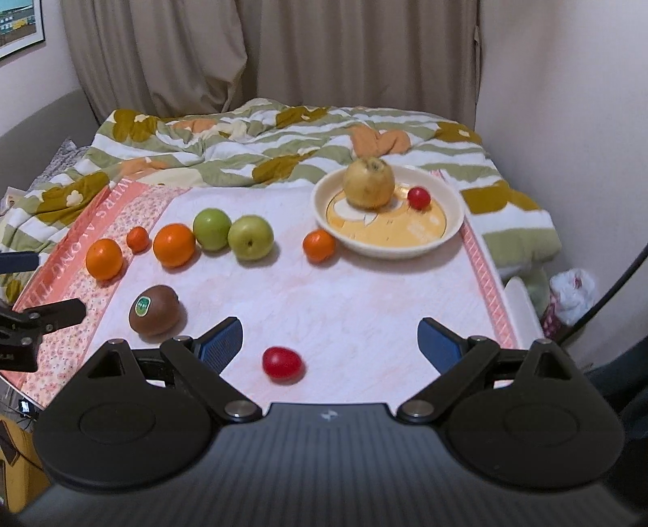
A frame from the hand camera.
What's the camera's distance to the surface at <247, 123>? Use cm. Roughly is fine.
The range from the camera to the surface at <247, 123> is 115 cm.
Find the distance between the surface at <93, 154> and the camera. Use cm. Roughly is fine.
Seen from the camera, the surface at <93, 154> lies at a depth of 94 cm.
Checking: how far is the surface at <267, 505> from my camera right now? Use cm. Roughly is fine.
The z-distance from the camera to the surface at <267, 505> is 3 cm.
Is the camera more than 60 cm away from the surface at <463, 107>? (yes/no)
Yes
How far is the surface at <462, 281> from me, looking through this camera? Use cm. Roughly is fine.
The surface at <462, 281> is at a depth of 32 cm.
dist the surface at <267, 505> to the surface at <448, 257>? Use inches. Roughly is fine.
Going straight from the surface at <267, 505> to the surface at <448, 257> covers 14 in.
